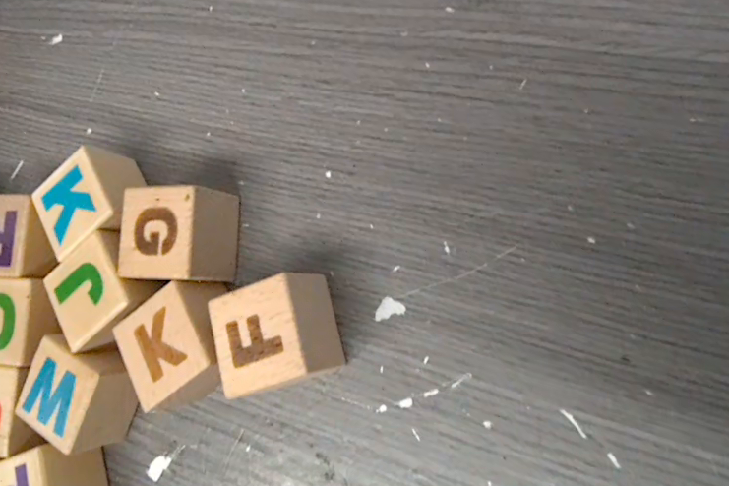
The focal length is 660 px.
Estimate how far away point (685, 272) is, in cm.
18.8
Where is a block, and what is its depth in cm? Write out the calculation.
Position in the image: (272, 324)
Edges: (215, 347), (334, 317)
Span in the image = √((334 − 215)² + (347 − 317)²) = 123 px
Real span ≈ 3.9 cm
Depth = focal length × real span / span in the image = 660 × 3.9 / 123 = 20.9 cm
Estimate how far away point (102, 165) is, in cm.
24.3
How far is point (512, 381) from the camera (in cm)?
20.2
